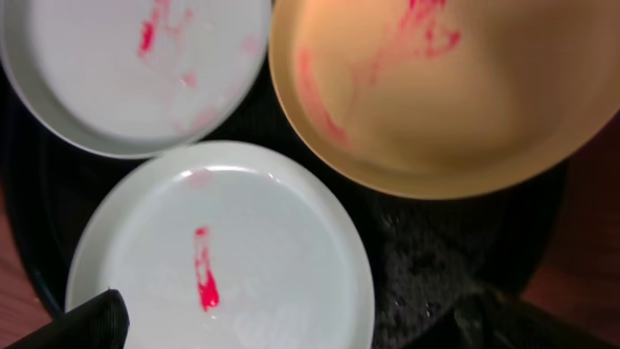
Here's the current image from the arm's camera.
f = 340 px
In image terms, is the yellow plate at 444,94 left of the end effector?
No.

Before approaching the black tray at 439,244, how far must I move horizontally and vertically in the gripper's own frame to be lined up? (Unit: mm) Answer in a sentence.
It's 91 millimeters to the right and 42 millimeters down in the gripper's frame.

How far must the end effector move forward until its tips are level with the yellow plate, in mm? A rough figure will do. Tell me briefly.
Roughly 130 millimeters.

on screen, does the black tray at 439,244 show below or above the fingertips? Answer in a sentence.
The black tray at 439,244 appears above the fingertips in the image.

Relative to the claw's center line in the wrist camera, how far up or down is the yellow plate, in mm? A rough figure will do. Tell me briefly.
Approximately 38 millimeters up.

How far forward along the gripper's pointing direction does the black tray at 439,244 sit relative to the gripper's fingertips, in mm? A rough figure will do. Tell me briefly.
96 millimeters ahead.

